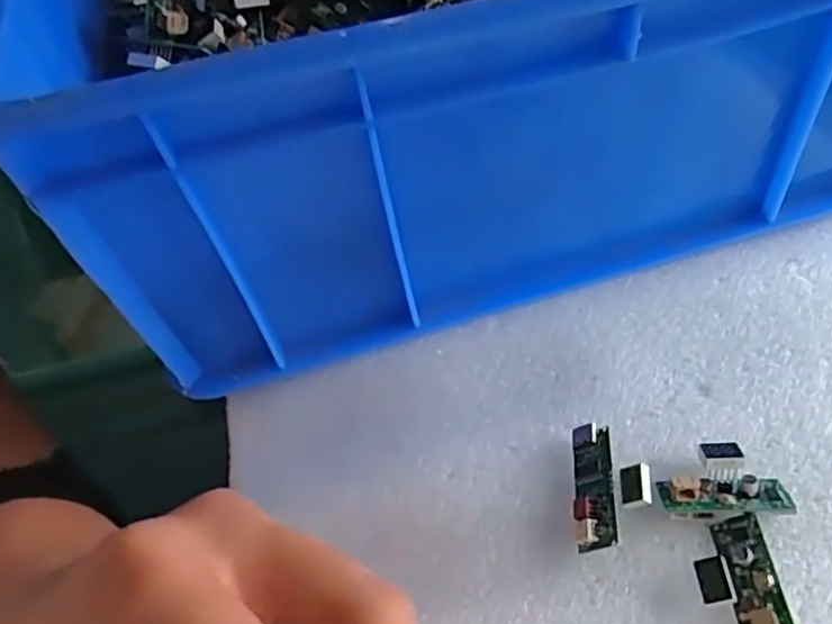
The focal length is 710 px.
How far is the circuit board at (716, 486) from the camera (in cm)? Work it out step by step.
Edge pixels: (656, 498), (783, 485)
Physical size ≈ 4.0 cm
Apparent size = √((783 - 656)² + (498 - 485)²) = 128 px
Distance = focal length · physical size / apparent size = 710 · 4.0 / 128 = 22.2 cm
